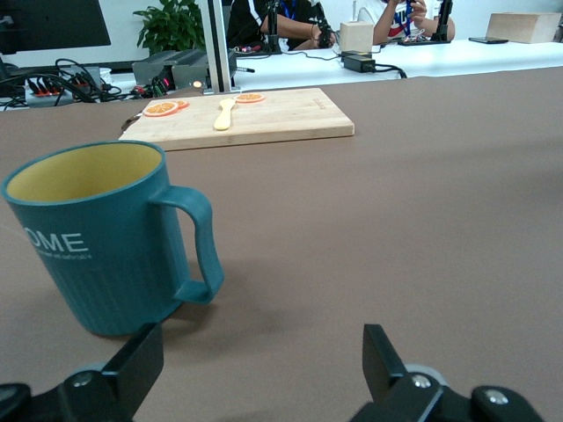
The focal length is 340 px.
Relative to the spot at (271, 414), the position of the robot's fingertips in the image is higher.
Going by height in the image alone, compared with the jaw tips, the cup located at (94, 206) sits higher.
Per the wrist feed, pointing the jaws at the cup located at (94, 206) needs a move up.
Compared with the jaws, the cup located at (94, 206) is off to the left.
